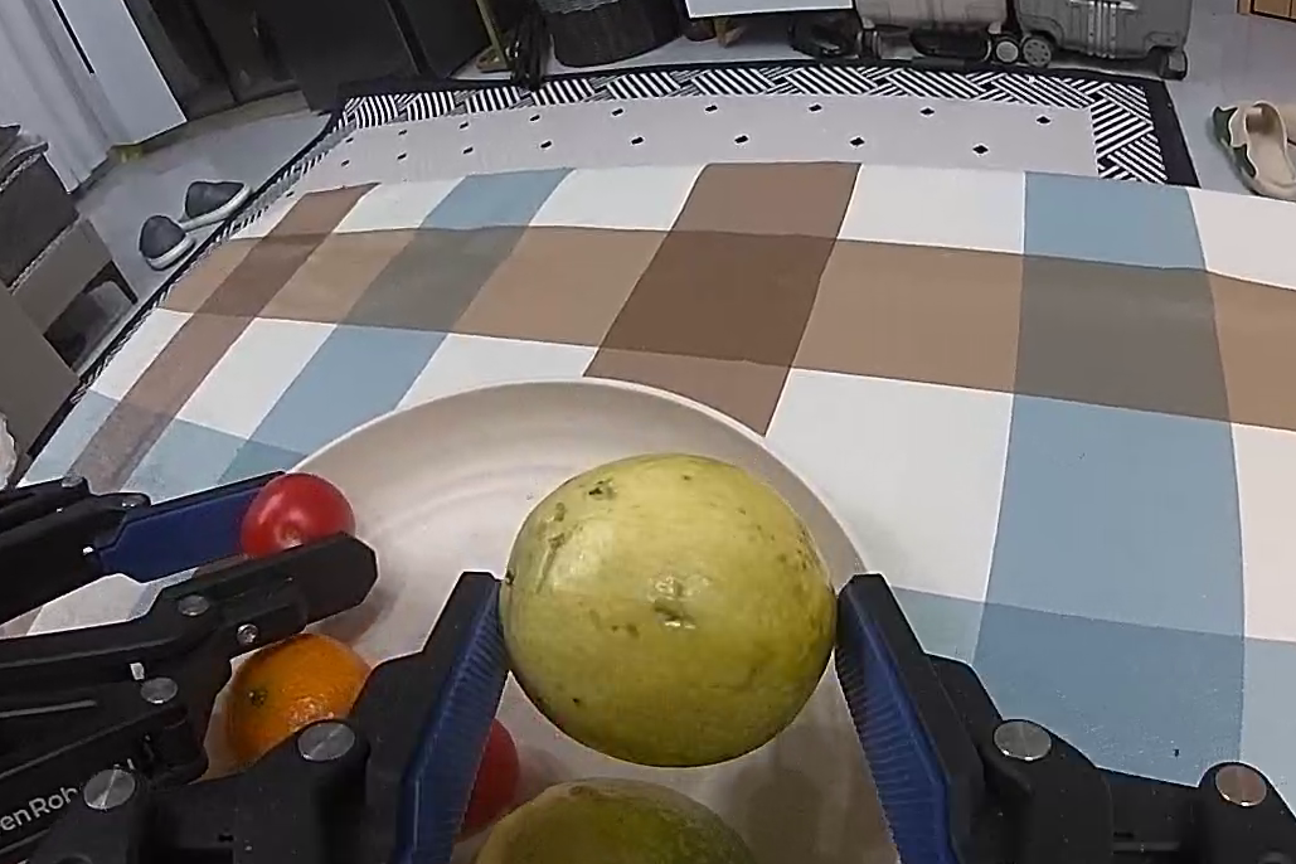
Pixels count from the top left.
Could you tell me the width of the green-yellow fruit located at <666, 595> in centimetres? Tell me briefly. The width of the green-yellow fruit located at <666, 595> is 5.0cm.
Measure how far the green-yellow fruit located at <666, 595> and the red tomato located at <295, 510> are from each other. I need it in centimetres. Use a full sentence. The green-yellow fruit located at <666, 595> and the red tomato located at <295, 510> sit about 11.3cm from each other.
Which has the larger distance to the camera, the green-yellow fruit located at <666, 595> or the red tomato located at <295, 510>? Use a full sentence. Between the green-yellow fruit located at <666, 595> and the red tomato located at <295, 510>, the greater distance from the camera belongs to the red tomato.
